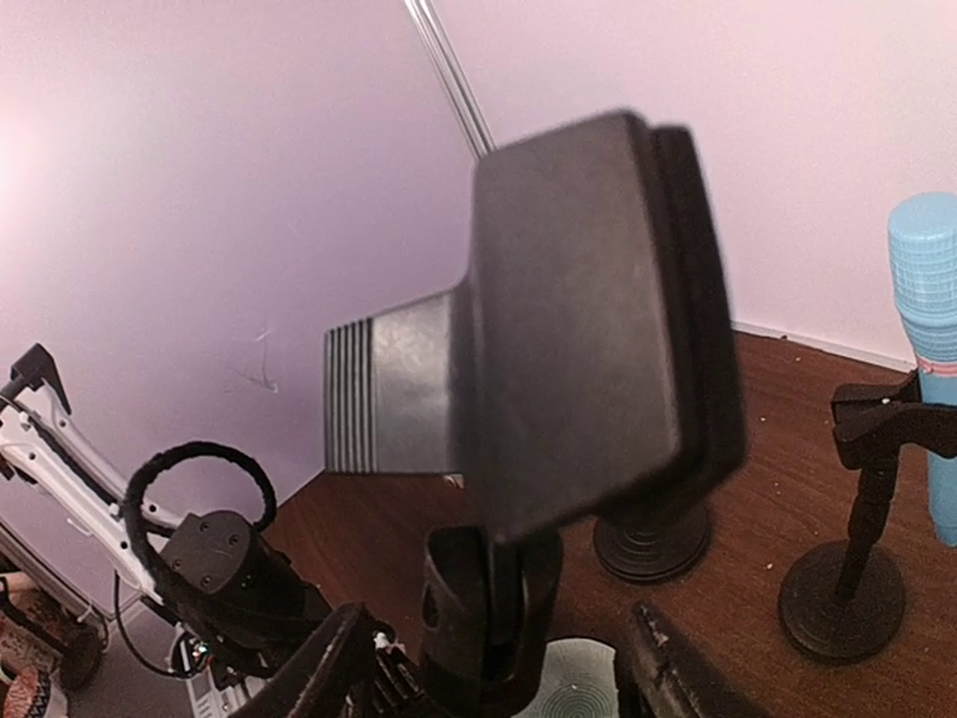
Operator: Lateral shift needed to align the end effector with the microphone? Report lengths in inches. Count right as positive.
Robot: 6.3
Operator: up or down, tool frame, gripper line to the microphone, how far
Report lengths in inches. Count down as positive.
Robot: -2.1
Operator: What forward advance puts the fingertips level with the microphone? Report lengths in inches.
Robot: 3.1
